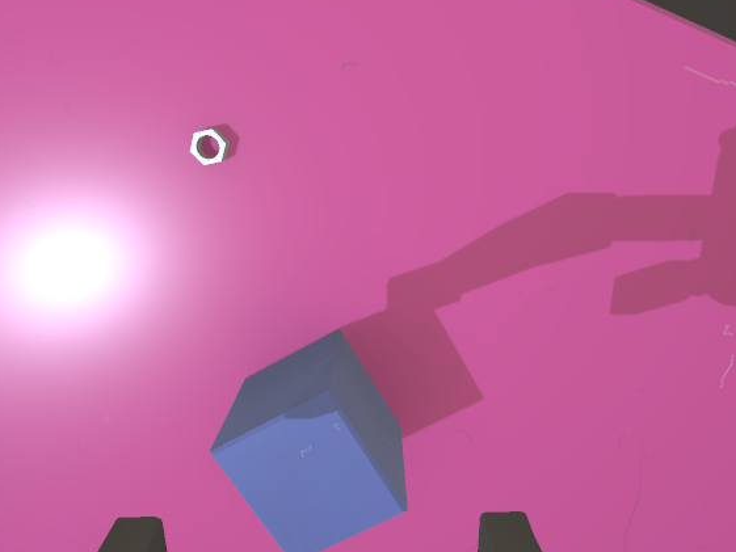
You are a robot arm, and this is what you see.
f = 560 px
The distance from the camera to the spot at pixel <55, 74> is 16.8 cm.
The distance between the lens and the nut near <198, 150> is 17.0 cm.
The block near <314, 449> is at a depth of 14.9 cm.
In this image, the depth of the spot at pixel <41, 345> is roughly 19.2 cm.
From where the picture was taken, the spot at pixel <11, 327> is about 19.0 cm away.
